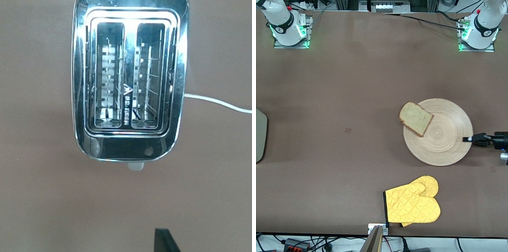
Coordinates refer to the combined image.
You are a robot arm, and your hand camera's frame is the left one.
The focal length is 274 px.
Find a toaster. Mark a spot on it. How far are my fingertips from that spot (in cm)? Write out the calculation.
Where the fingertips would meet: pixel (76, 234), depth ≈ 16.4 cm
Toaster: pixel (129, 67), depth ≈ 36.9 cm
Ahead = object depth - fingertip depth = 36.9 - 16.4 = 20.5 cm
Right of the fingertips ≈ 5.8 cm
Down from the fingertips ≈ -15.1 cm
Straight-line distance = √(ahead² + right² + down²) = √(20.5² + 5.8² + (-15.1)²) = 26.1 cm
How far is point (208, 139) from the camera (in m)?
0.571
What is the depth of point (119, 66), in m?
0.380
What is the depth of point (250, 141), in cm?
57.0
